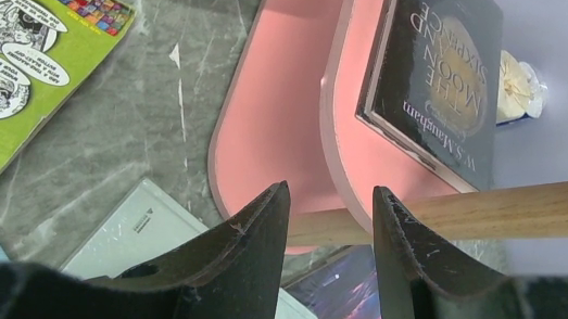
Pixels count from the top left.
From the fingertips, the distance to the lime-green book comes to 28.8 cm.
